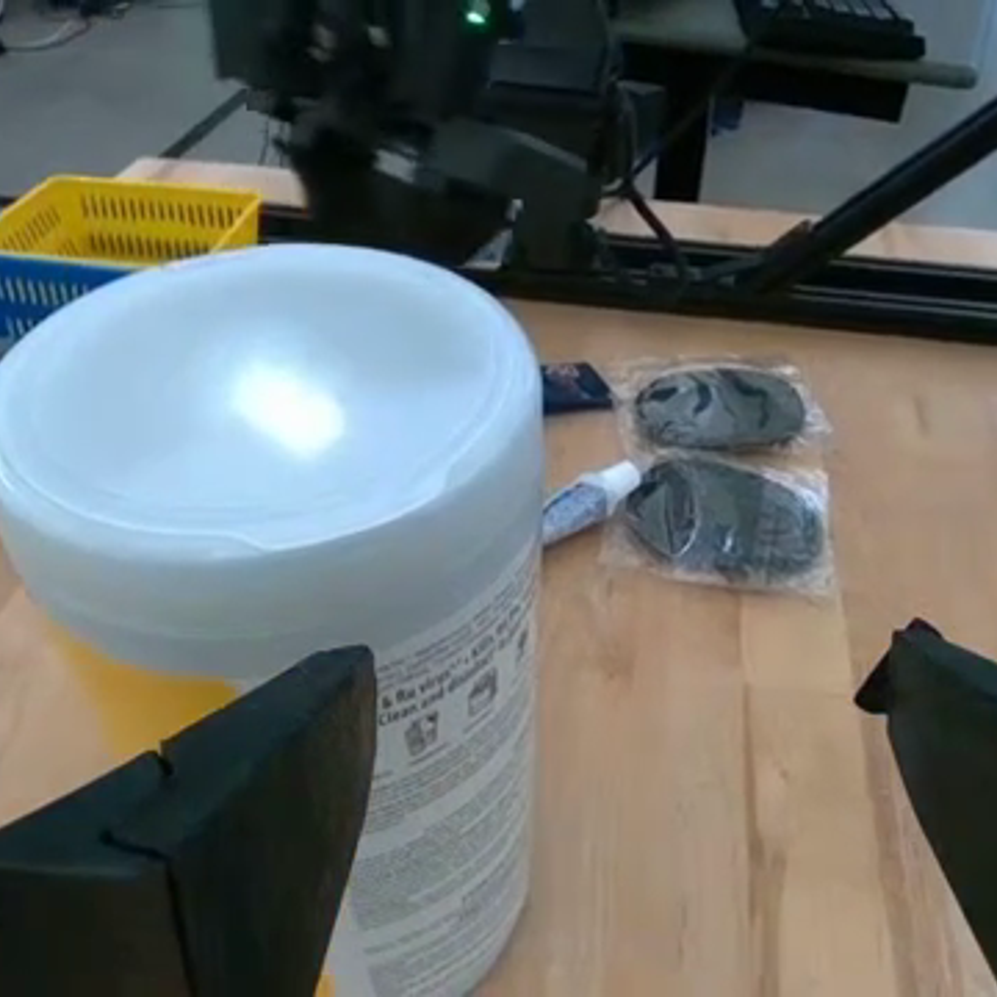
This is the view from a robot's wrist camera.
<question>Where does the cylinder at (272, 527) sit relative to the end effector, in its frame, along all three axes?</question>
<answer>0.053 meters left, 0.004 meters up and 0.035 meters forward in the hand's frame.</answer>
